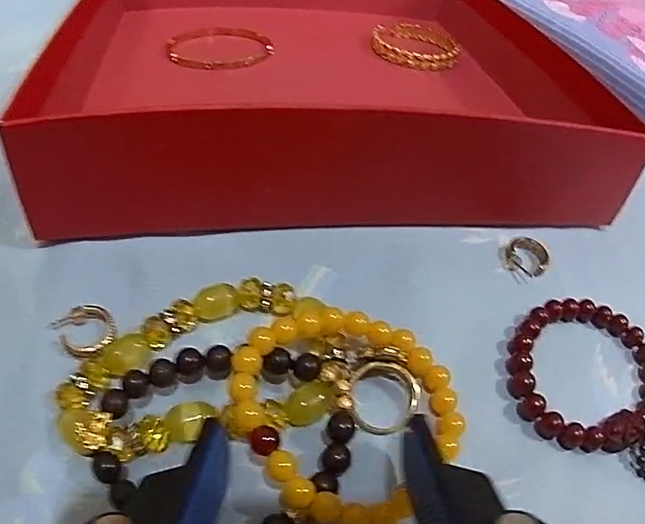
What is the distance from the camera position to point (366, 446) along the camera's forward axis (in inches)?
5.11

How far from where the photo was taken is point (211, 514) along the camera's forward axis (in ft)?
0.297

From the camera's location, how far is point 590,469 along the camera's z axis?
0.130m

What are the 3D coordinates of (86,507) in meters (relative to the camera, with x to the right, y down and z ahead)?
(-0.058, 0.060, 0.107)

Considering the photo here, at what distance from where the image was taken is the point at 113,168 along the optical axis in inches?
5.74

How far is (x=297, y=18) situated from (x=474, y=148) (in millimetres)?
221

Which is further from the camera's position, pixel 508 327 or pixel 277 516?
pixel 508 327

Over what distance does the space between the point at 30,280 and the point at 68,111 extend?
0.087 m

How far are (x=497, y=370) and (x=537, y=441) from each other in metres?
0.026

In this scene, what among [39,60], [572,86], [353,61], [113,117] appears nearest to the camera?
[113,117]

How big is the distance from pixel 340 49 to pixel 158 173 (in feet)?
0.626

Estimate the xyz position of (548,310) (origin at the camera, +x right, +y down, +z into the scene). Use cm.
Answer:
(7.8, 1.6, 16.6)

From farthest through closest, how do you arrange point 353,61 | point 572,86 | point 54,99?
point 353,61 > point 572,86 > point 54,99

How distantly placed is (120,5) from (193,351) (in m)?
0.275

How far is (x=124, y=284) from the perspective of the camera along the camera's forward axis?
15.7cm

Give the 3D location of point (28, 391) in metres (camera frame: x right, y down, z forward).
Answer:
(-0.083, 0.036, 0.126)

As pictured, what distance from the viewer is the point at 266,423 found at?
0.391ft

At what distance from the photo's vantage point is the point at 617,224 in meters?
0.217

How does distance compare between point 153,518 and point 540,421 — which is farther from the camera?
point 540,421

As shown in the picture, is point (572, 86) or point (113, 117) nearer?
point (113, 117)

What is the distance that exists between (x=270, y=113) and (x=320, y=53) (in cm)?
17.2

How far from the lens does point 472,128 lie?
0.158 meters

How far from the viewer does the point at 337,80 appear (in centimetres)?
26.9
